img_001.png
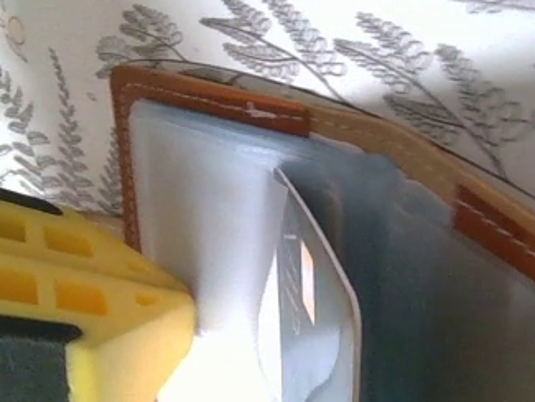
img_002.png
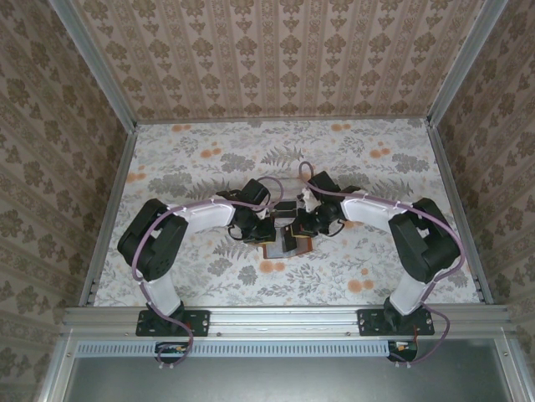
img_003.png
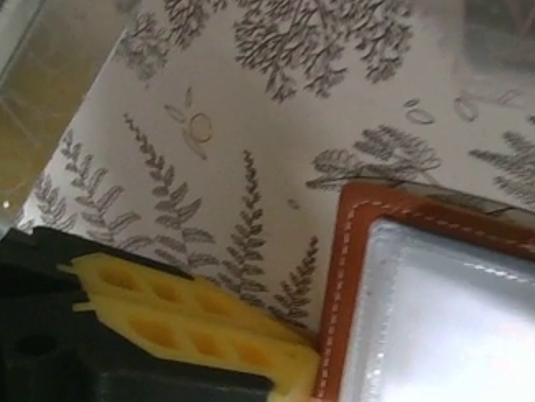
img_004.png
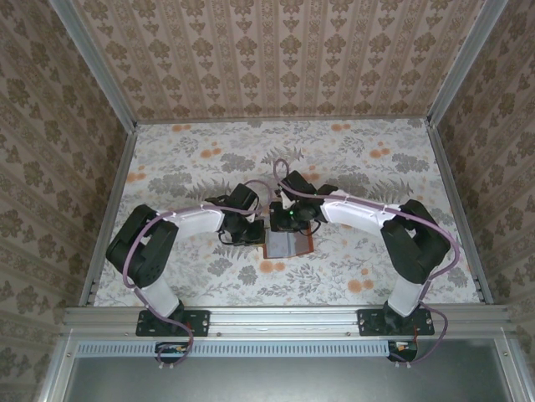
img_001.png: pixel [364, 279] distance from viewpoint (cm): 10.2
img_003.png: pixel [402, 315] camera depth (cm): 13.3
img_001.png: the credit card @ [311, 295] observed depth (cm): 10.7
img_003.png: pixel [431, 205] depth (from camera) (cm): 13.5
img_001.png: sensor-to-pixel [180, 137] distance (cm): 13.6
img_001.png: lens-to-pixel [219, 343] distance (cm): 14.6
